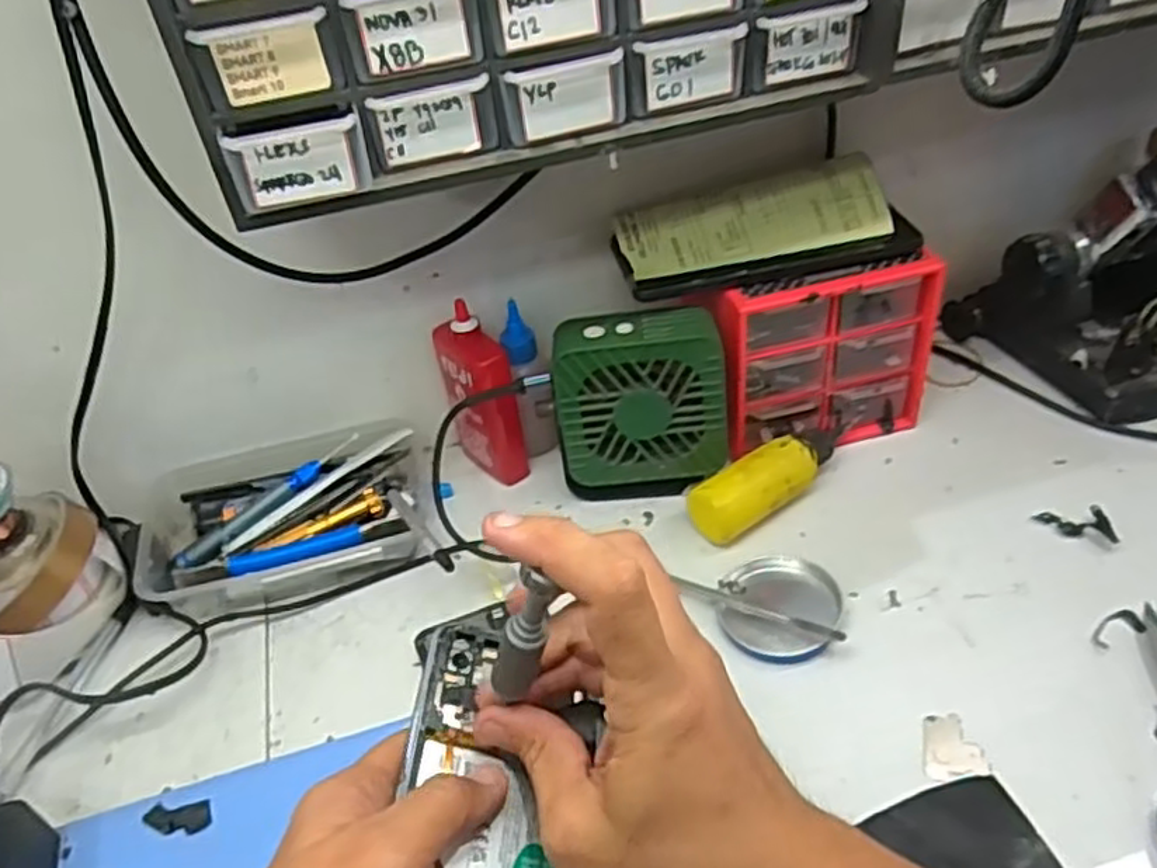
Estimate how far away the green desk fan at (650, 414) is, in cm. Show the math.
Opposite edges: (641, 310), (641, 497)
Actual size ≈ 11.3 cm
Size in pixels = 497 − 310 = 187 px
Focal length ≈ 880 px
Distance from the camera = focal length × actual size ÷ size in pixels = 880 × 11.3 ÷ 187 = 53.2 cm
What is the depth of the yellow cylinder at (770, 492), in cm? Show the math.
Opposite edges: (691, 524), (840, 431)
Actual size ≈ 10.5 cm
Size in pixels = √((840 − 691)² + (524 − 431)²) = 176 px
Distance from the camera = focal length × actual size ÷ size in pixels = 880 × 10.5 ÷ 176 = 52.5 cm
